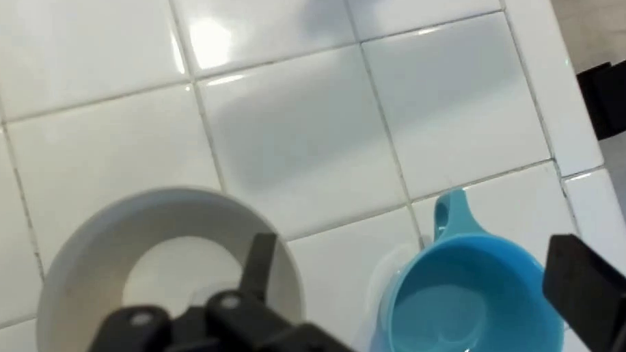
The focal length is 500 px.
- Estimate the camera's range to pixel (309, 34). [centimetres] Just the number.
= 33.4
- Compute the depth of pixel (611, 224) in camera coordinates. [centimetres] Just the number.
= 35.0
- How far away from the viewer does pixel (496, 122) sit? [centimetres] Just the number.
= 34.7
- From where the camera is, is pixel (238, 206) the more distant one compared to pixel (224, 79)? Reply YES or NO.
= NO
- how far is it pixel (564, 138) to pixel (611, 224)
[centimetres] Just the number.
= 6.9
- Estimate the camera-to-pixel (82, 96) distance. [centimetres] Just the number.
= 30.6
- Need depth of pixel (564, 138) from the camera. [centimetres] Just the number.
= 35.5
